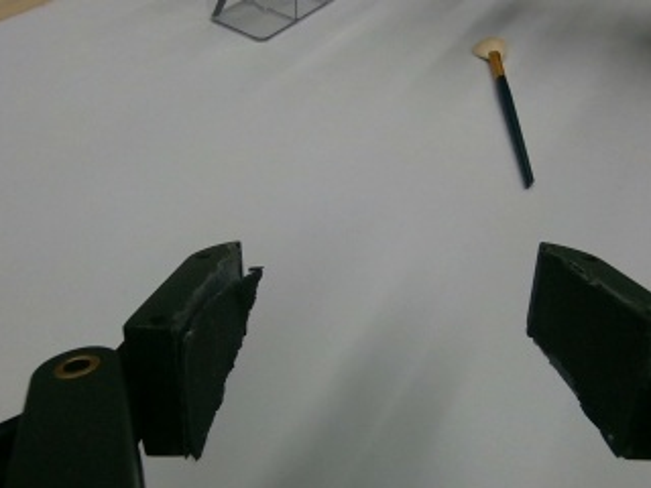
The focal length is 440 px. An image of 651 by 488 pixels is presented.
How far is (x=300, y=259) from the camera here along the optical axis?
22.6 centimetres

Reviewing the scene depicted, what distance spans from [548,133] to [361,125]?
129 mm

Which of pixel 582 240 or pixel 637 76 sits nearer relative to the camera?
pixel 582 240

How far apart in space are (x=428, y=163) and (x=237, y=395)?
173 mm

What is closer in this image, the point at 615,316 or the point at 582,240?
the point at 615,316

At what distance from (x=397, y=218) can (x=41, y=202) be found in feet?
0.633

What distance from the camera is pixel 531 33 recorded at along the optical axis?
0.370 metres

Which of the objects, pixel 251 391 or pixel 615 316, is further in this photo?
pixel 251 391

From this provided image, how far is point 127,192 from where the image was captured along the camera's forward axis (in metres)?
0.250

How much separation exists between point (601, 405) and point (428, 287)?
0.465 ft

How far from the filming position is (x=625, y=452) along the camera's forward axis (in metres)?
0.071

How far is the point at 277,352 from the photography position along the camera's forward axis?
0.644 feet

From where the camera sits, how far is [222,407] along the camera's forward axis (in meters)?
0.182

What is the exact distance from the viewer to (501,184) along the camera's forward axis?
0.262 m

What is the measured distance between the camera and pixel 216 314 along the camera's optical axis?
0.083 meters

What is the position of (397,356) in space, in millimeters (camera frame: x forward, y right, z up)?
(196, 32, -51)

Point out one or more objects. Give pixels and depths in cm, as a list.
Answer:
- brush (511, 106): 30.1 cm

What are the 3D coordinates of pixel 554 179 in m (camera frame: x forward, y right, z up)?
(0.265, 0.142, 0.040)
